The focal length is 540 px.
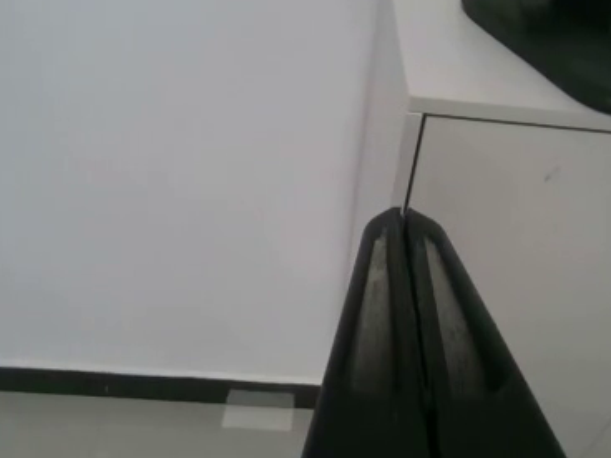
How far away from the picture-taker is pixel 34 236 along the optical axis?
67.5cm

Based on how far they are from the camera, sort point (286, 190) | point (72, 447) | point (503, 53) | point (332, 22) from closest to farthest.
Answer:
1. point (503, 53)
2. point (332, 22)
3. point (286, 190)
4. point (72, 447)

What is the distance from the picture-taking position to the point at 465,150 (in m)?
0.279

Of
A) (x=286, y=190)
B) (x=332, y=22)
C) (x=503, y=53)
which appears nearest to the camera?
(x=503, y=53)

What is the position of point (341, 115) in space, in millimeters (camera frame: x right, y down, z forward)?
(36, -115, 551)

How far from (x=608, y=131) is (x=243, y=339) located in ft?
1.975

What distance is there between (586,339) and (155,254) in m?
0.501

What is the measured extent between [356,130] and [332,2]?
12.5 cm

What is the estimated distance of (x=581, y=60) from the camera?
289mm

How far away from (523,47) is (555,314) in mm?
181

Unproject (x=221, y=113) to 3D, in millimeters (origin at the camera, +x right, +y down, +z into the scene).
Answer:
(-85, -117, 562)

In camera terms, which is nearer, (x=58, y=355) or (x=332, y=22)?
(x=332, y=22)

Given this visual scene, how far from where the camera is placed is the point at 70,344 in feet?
2.623

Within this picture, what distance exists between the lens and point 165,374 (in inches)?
32.82

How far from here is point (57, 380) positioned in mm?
838

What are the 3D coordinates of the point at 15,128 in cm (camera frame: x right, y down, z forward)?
(-29.8, -10.3, 58.7)

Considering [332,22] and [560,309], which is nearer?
[560,309]

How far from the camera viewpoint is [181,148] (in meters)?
0.590

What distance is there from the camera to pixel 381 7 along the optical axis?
464 millimetres

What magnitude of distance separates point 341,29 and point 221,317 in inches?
16.62

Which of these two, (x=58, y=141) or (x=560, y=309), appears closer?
(x=560, y=309)

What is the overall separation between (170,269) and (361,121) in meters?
0.314

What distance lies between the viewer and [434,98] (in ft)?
0.861
